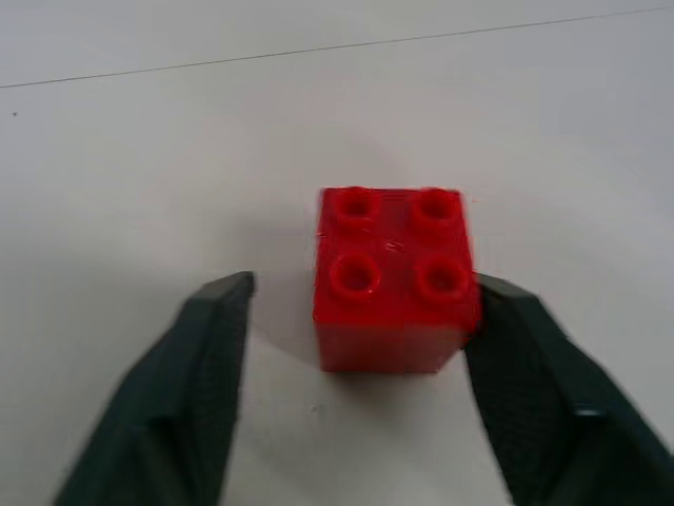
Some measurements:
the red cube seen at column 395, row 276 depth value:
3.2 inches
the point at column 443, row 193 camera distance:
3.5 inches
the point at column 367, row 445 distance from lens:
3.8 inches
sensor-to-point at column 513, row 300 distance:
3.0 inches
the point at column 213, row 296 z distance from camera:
3.2 inches
